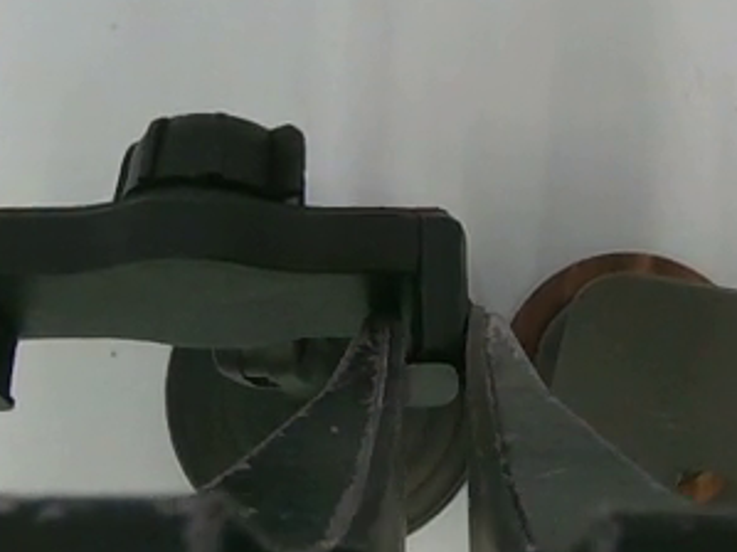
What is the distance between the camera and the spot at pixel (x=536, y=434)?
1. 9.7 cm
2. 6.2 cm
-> 1
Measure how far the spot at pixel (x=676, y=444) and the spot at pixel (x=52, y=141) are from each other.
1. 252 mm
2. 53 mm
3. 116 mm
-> 1
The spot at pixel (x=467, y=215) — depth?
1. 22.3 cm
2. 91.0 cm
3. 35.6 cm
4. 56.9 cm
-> 3
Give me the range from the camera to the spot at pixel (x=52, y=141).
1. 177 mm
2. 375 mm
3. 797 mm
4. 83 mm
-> 2
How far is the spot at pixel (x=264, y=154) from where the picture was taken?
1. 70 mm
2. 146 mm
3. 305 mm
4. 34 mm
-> 2
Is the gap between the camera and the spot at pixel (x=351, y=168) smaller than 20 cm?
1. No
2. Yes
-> 1
